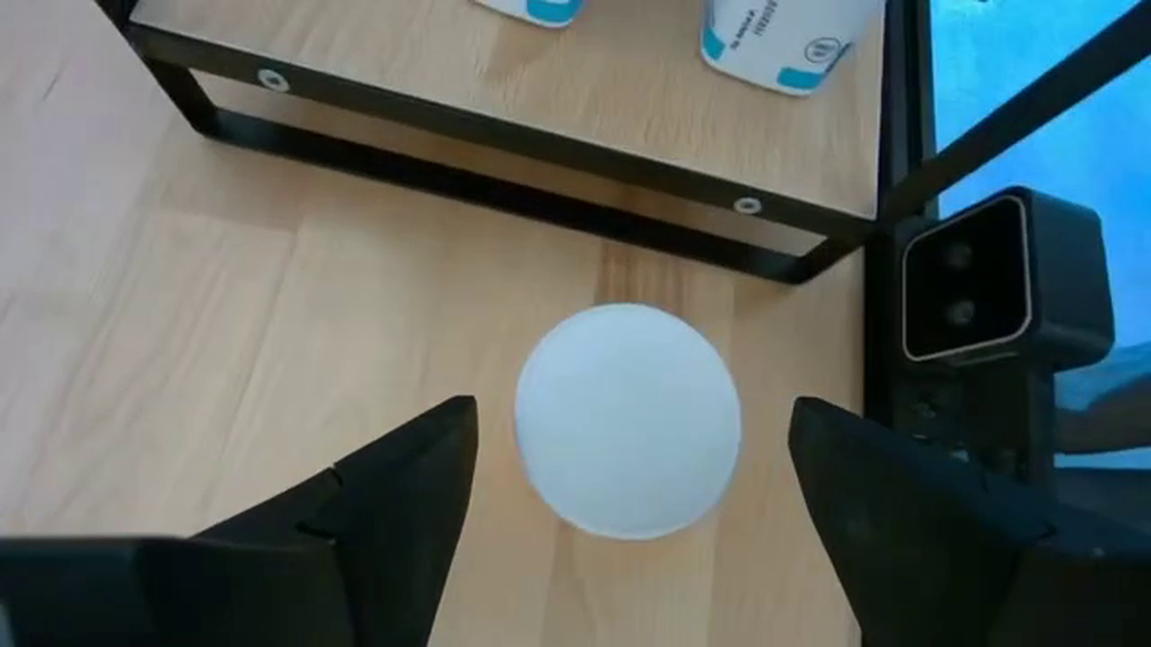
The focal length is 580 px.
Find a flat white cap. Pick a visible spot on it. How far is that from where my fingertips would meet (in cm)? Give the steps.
Where the fingertips would meet: pixel (634, 430), depth: about 11.0 cm
Flat white cap: pixel (628, 446), depth: about 10.9 cm
Ahead = object depth - fingertip depth = 10.9 - 11.0 = -0.1 cm
Right of the fingertips: about -0.1 cm
Down from the fingertips: about 0.3 cm
Straight-line distance = sqrt(ahead^2 + right^2 + down^2) = sqrt((-0.1)^2 + (-0.1)^2 + 0.3^2) = 0.3 cm
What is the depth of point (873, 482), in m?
0.079
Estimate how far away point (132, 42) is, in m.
0.147
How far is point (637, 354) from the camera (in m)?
0.112
